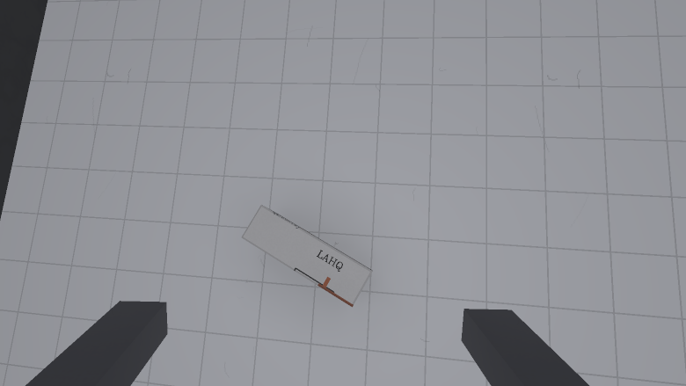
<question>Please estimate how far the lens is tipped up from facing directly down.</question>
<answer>Approx. 11°</answer>
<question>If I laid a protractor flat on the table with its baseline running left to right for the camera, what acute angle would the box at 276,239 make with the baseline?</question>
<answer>Approx. 30°</answer>
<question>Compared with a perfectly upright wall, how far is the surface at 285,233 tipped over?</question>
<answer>Approx. 90°</answer>
